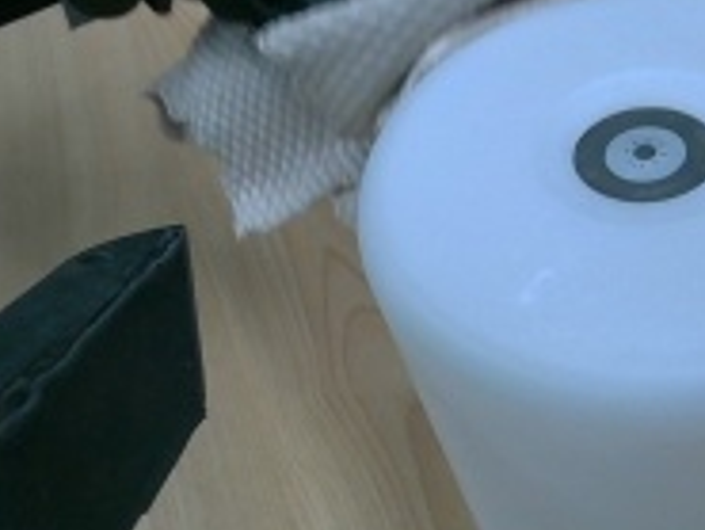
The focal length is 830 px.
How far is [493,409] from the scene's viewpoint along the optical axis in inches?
4.02

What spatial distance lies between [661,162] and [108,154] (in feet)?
1.000

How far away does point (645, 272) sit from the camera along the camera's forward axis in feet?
0.313

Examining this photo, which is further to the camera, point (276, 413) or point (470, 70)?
point (276, 413)

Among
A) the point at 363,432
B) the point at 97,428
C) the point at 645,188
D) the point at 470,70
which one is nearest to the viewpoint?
the point at 97,428

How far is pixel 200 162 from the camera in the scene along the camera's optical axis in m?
0.348

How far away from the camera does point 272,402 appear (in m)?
0.255

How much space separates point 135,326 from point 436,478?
0.152 metres

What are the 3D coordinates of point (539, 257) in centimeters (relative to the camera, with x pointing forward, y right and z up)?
(10.1, 2.3, 0.1)

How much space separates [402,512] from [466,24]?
4.85 inches

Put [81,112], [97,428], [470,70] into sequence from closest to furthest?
[97,428]
[470,70]
[81,112]

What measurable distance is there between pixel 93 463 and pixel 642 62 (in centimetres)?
8.9

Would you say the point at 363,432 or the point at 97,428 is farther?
the point at 363,432

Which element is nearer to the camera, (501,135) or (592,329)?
(592,329)

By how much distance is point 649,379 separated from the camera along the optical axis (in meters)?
0.090

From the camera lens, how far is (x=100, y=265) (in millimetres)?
86

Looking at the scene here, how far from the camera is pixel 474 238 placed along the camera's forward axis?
0.106 m

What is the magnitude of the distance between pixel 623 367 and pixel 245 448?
172 millimetres

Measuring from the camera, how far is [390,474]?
0.225m

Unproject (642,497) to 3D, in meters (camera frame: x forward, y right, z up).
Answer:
(0.102, 0.037, -0.029)

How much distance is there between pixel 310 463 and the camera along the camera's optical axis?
0.775 ft

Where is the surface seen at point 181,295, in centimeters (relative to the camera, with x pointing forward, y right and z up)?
(9.0, -1.7, -0.3)

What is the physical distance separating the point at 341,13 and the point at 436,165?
0.204ft
